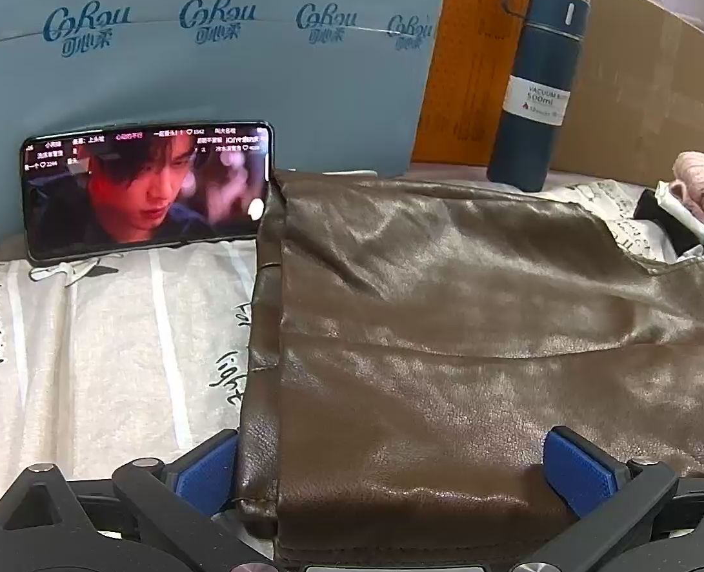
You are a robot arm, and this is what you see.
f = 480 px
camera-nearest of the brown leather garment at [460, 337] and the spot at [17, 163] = brown leather garment at [460, 337]
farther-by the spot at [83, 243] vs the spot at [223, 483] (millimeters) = 138
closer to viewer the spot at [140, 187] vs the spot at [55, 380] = spot at [55, 380]
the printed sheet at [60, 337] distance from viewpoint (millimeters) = 182
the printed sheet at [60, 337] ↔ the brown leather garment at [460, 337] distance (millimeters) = 170
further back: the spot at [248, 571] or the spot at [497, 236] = spot at [497, 236]
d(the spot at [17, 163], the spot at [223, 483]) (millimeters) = 239
